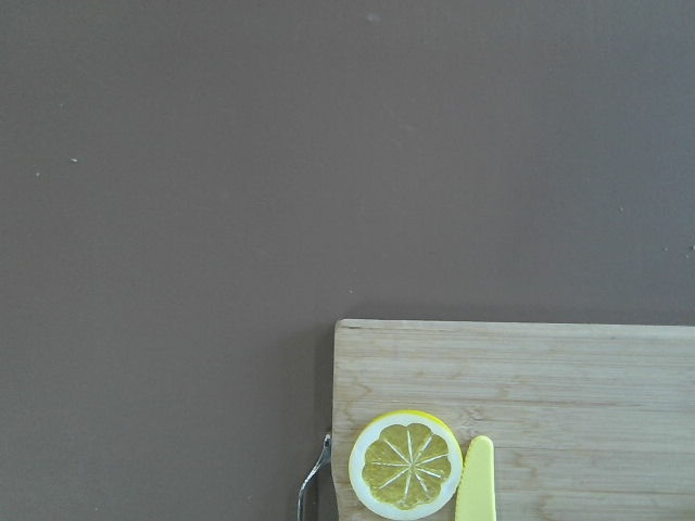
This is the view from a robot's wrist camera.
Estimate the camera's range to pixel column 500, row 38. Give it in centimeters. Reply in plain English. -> The depth of pixel column 500, row 38 is 26.4 cm.
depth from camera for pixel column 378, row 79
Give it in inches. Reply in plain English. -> The range from the camera to pixel column 378, row 79 is 10.5 in.
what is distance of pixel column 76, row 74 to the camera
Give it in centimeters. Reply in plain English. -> Measured from the camera, pixel column 76, row 74 is 27.2 cm away.
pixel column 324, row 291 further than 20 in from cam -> Nope
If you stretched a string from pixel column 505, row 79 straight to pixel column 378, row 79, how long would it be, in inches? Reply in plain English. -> The distance from pixel column 505, row 79 to pixel column 378, row 79 is 2.6 in.
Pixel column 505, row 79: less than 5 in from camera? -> Nope
